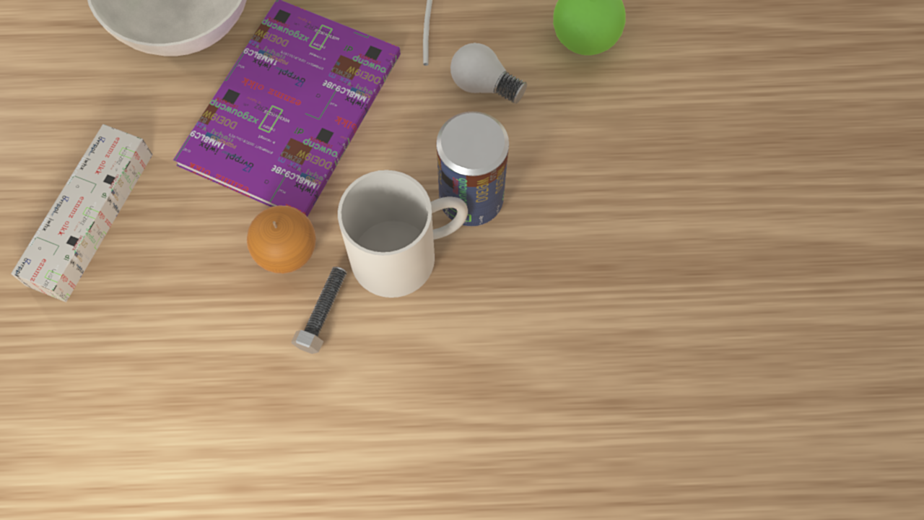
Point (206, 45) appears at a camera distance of one hundred one centimetres.
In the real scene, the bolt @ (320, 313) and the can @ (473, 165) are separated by twenty-one centimetres, point to point.
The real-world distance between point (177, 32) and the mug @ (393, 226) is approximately thirty-four centimetres.
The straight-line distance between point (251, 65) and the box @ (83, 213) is twenty-four centimetres.
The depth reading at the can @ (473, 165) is eighty-six centimetres.
